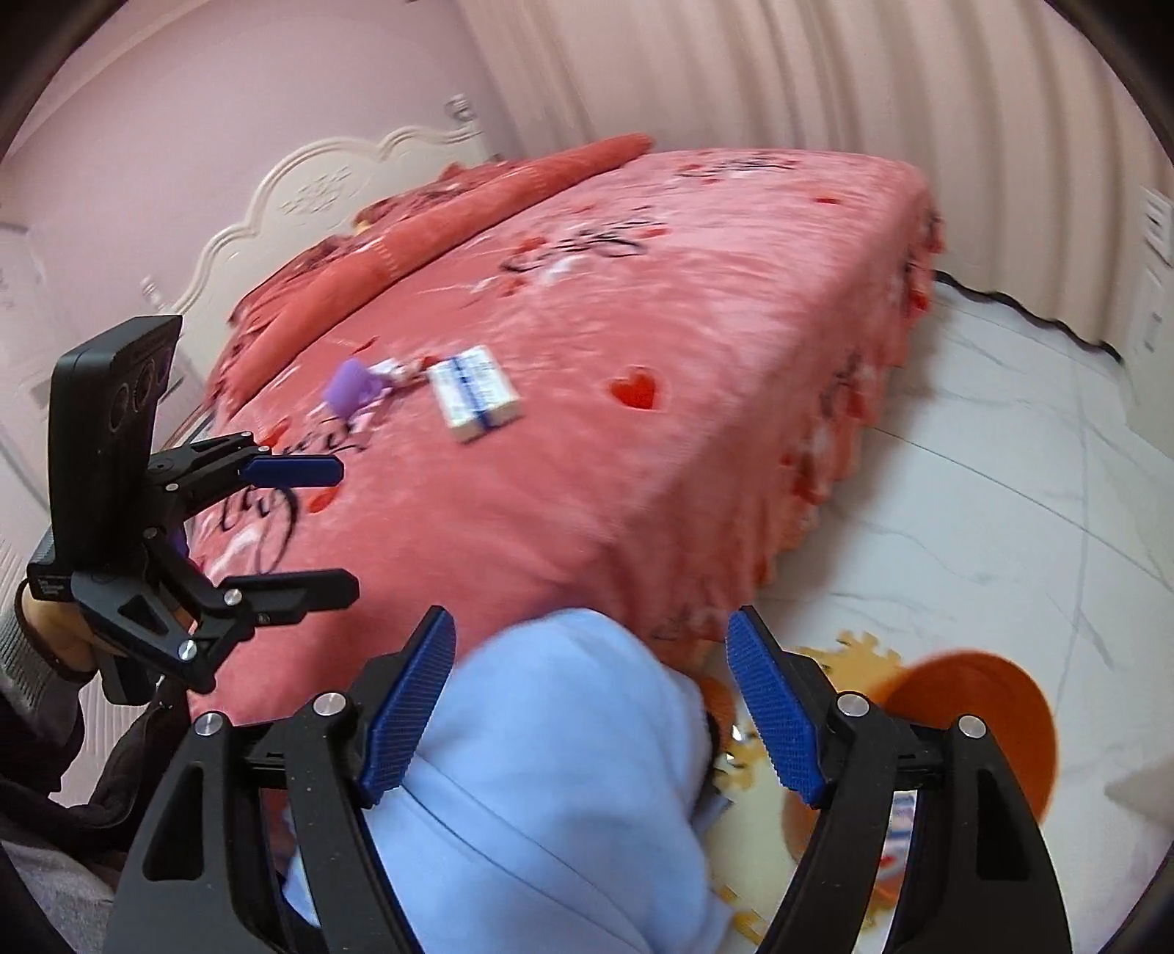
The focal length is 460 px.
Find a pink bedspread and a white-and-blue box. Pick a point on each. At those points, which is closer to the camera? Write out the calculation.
Pink bedspread: at (661, 309), depth ~ 41.6 cm
White-and-blue box: at (474, 393), depth ~ 36.4 cm
Compare the depths: 36.4 < 41.6
Closer to the camera: white-and-blue box
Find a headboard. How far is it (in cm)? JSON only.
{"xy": [316, 184], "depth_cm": 146.6}
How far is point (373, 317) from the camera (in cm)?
81.6
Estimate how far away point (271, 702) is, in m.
0.243
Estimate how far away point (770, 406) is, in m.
0.404
